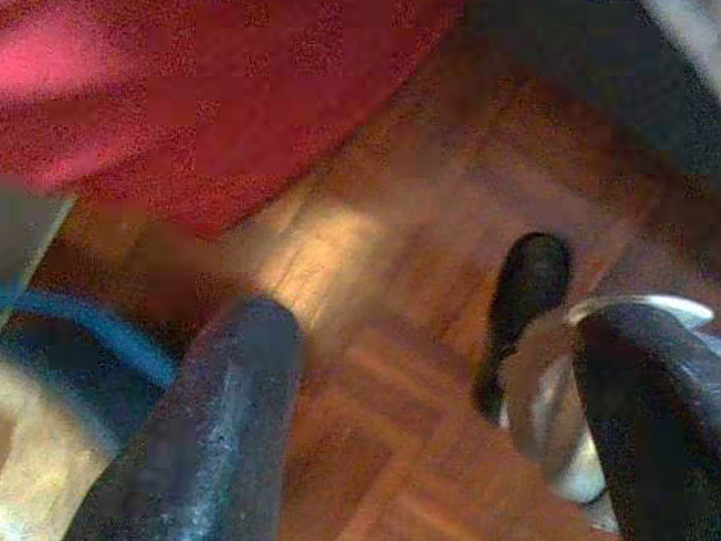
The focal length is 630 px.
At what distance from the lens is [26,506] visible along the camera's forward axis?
467 mm

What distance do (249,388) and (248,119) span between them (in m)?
0.380

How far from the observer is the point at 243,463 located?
65 mm

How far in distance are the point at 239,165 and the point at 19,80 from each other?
0.233 m

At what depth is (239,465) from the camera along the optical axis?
0.064 meters

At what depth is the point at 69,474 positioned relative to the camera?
1.498 feet

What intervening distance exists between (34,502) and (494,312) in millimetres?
430

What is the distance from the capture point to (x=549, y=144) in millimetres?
600

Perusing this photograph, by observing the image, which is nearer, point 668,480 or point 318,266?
point 668,480

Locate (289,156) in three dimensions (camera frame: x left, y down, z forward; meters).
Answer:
(0.062, -0.099, 0.543)

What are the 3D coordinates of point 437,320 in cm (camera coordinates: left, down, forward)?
(-7.9, 5.1, 62.7)

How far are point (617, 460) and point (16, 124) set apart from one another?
282 millimetres

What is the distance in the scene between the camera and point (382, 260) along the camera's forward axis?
2.048ft

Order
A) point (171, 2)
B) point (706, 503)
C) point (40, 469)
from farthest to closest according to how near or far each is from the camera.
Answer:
point (40, 469), point (171, 2), point (706, 503)

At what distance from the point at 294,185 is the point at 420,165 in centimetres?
12.7

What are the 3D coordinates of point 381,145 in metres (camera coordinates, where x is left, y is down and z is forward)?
(-0.020, -0.122, 0.609)

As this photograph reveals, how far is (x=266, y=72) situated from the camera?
40.0 cm

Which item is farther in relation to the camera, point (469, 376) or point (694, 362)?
point (469, 376)

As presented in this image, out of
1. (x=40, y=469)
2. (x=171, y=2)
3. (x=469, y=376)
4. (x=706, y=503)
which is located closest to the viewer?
(x=706, y=503)

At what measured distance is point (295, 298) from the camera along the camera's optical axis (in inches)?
25.13

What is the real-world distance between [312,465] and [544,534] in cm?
26.0

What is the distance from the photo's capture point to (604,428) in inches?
3.54

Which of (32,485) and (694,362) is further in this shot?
(32,485)
